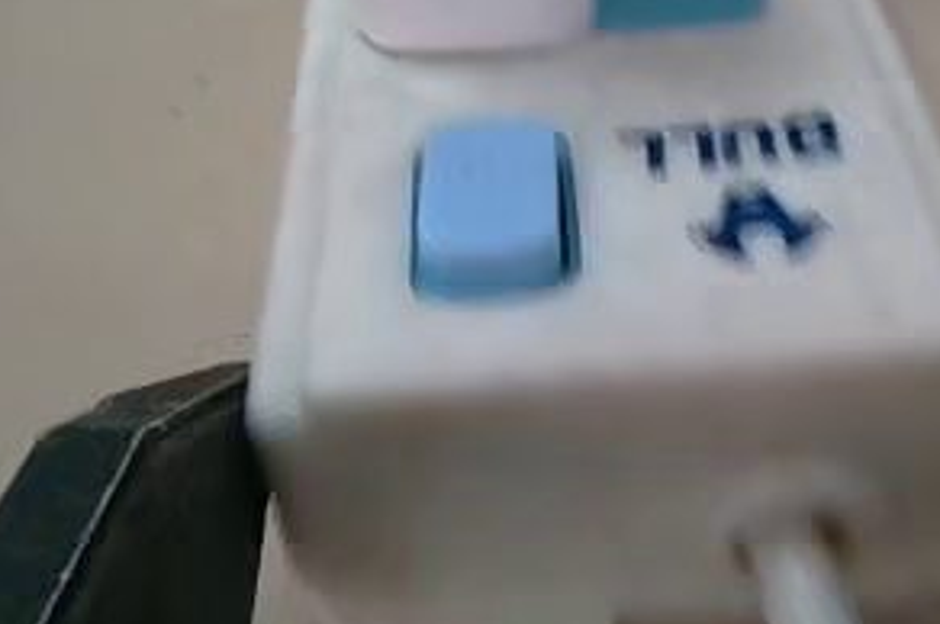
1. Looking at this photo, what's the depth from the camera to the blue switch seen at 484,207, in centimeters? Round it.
9
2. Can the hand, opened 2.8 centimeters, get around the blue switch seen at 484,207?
yes
